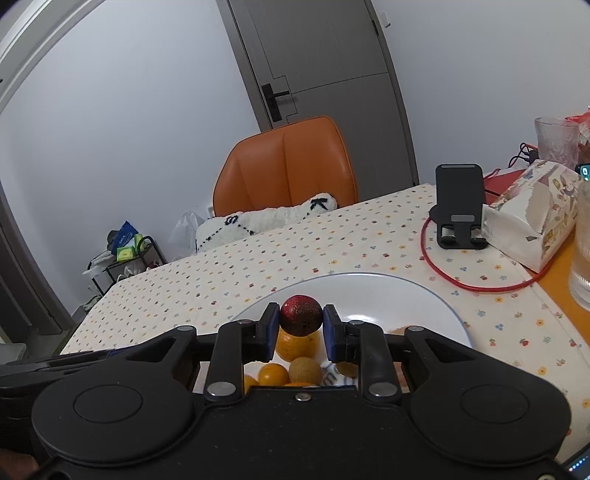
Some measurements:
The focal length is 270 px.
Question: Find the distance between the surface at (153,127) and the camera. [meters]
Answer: 1.491 meters

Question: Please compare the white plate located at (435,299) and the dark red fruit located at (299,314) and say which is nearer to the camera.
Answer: The dark red fruit

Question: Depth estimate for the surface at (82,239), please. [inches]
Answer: 70.7 inches

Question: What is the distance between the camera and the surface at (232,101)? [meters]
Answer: 1.468 meters

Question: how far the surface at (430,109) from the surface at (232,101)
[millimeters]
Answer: 1135 millimeters

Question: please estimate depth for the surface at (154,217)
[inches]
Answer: 69.7 inches

